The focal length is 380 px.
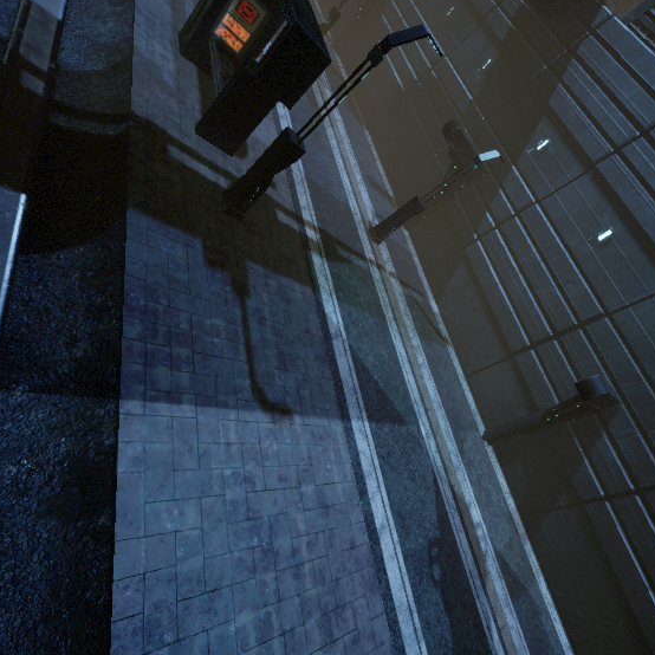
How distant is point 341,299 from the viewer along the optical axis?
39.1ft

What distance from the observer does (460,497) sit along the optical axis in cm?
1152

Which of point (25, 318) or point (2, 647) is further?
point (25, 318)

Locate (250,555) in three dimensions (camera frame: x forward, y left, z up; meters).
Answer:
(5.82, 1.21, -3.58)

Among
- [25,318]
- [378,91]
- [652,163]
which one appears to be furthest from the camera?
[378,91]

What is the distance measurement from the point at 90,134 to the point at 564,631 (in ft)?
66.8

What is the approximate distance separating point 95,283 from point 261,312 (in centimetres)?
329

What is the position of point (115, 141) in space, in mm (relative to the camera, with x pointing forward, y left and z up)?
(8535, 4576, 4004)

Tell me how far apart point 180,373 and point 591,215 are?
16.8 metres

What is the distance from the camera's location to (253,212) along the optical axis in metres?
10.6

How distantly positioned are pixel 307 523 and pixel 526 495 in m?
11.5

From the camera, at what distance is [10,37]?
28.1 feet

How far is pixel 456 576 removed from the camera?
947 centimetres

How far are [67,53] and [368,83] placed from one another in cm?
2207

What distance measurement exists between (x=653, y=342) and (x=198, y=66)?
17.7 m

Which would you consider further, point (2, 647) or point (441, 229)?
point (441, 229)

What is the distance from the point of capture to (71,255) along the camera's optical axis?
6977 millimetres

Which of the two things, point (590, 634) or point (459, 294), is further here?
point (459, 294)

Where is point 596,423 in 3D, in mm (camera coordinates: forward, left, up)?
(13279, -9790, -3524)

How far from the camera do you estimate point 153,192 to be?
814cm

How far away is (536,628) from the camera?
11165mm

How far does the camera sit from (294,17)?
809 cm

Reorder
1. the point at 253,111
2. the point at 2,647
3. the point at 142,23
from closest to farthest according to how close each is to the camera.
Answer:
the point at 2,647 < the point at 253,111 < the point at 142,23
